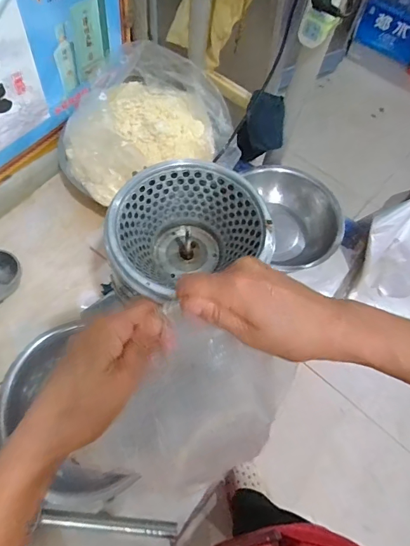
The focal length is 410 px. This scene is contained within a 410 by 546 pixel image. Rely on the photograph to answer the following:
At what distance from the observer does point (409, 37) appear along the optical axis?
212.4 cm

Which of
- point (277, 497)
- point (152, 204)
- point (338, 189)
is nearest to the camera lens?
point (152, 204)

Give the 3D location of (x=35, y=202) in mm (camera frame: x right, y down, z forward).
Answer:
(-450, -187, 1038)

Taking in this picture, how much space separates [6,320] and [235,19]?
0.916 meters

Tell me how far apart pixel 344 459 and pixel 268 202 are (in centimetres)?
85.3

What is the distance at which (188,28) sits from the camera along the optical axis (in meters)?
1.007

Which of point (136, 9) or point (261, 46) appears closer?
point (136, 9)

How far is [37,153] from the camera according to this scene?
104.6cm

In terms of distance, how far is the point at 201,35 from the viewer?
1010mm

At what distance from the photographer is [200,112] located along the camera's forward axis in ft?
3.460

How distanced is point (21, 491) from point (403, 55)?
2.527m

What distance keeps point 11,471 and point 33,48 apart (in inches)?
35.33

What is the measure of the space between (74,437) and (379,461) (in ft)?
4.494

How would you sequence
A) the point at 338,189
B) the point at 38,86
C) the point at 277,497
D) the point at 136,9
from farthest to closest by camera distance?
1. the point at 338,189
2. the point at 277,497
3. the point at 136,9
4. the point at 38,86

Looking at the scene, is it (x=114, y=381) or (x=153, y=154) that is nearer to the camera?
(x=114, y=381)

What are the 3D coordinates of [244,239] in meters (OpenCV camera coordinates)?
(0.059, -0.052, 0.613)

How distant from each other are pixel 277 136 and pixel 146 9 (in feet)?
1.573

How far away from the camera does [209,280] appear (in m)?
0.306

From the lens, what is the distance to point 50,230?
103.3cm

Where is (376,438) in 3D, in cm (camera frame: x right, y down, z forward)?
(55.3, 53.1, 141.3)

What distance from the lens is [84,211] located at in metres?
1.075

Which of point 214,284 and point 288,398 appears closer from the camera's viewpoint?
point 214,284

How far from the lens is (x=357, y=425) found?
1409 mm
